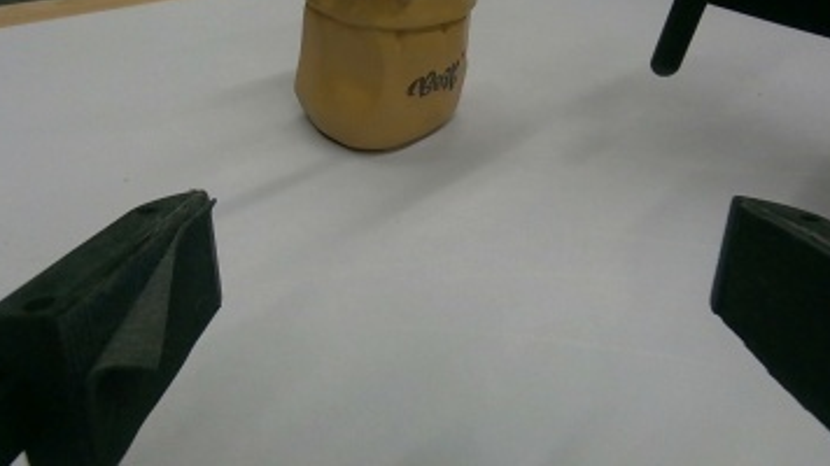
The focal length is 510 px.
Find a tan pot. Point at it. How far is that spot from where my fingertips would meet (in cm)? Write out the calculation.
Where the fingertips would meet: pixel (456, 220), depth ≈ 11.4 cm
Tan pot: pixel (383, 47), depth ≈ 20.8 cm
Forward = object depth - fingertip depth = 20.8 - 11.4 = 9.4 cm
Right of the fingertips ≈ -2.2 cm
Down from the fingertips ≈ -6.5 cm
Total distance = √(forward² + right² + down²) = √(9.4² + (-2.2)² + (-6.5)²) = 11.6 cm
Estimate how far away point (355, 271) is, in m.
0.182
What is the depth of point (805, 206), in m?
0.241
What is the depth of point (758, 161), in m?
0.268
